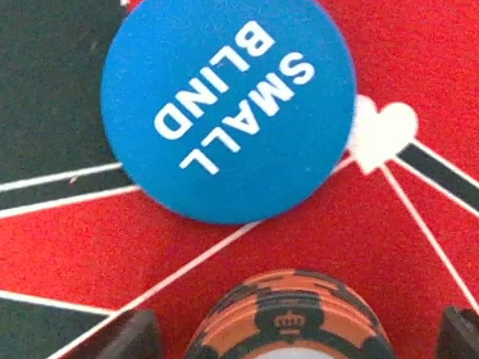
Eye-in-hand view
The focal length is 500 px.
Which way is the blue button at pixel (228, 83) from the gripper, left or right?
Left.
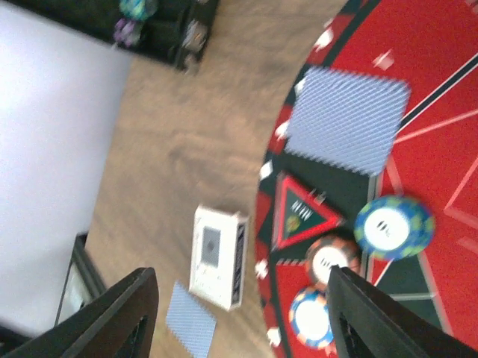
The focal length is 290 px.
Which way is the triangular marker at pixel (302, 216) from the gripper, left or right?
Right.
